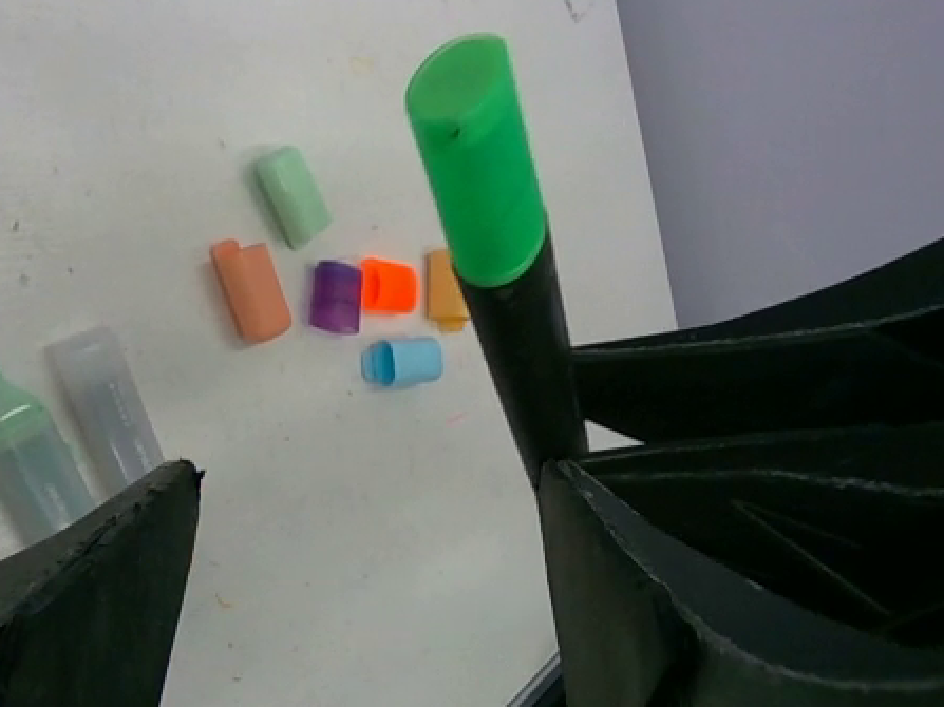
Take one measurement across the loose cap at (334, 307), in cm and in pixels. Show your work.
Actual size ≈ 3.5 cm
Opposite edges: (334, 260), (334, 334)
Size in pixels = 334 - 260 = 74 px
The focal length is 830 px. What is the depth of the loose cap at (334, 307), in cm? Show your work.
Distance from the camera = focal length · actual size / size in pixels = 830 · 3.5 / 74 = 39.3 cm
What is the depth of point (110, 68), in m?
0.32
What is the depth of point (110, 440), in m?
0.29
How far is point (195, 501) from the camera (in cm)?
14.5
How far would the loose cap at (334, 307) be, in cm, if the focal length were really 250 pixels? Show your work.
Distance from the camera = focal length · actual size / size in pixels = 250 · 3.5 / 74 = 11.8 cm
